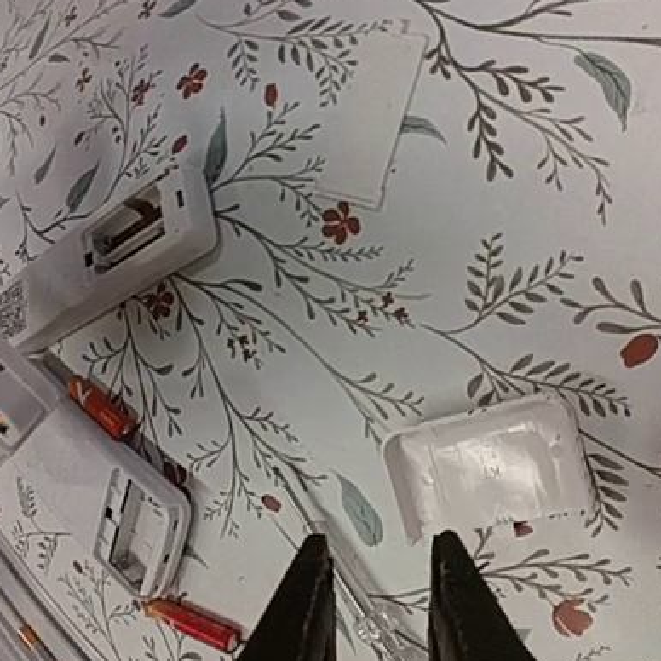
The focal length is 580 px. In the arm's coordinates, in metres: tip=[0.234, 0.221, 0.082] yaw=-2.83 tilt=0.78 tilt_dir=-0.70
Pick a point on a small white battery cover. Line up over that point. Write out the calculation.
Small white battery cover: at (489, 469)
Where the gripper would land: (495, 481)
Offset right in the picture ≈ -0.002 m
Offset up in the picture ≈ 0.004 m
Picture right, in the arm's axes = (cos(yaw), sin(yaw)) = (cos(-2.83), sin(-2.83)) = (-0.952, -0.307)
Picture up, in the arm's axes = (-sin(yaw), cos(yaw)) = (0.307, -0.952)
Move = offset right × picture right + offset up × picture up = -0.002 × (-0.952, -0.307) + 0.004 × (0.307, -0.952) = (0.003, -0.003) m
Goal = tip + move = (0.234, 0.221) + (0.003, -0.003) = (0.237, 0.218) m
Length of the move = √(0.003² + (-0.003)²) = 0.004 m
Lined up already (within 0.02 m)? 0.004 < 0.02, so yes
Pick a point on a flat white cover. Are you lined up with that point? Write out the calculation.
Flat white cover: at (368, 118)
Where the gripper would land: (495, 481)
Offset right in the picture ≈ -0.036 m
Offset up in the picture ≈ 0.117 m
Picture right, in the arm's axes = (cos(yaw), sin(yaw)) = (cos(-2.83), sin(-2.83)) = (-0.952, -0.307)
Picture up, in the arm's axes = (-sin(yaw), cos(yaw)) = (0.307, -0.952)
Move = offset right × picture right + offset up × picture up = -0.036 × (-0.952, -0.307) + 0.117 × (0.307, -0.952) = (0.070, -0.100) m
Goal = tip + move = (0.234, 0.221) + (0.070, -0.100) = (0.304, 0.121) m
Length of the move = √(0.070² + (-0.100)²) = 0.122 m
Lined up (within 0.02 m)? 0.122 ≥ 0.02, so no
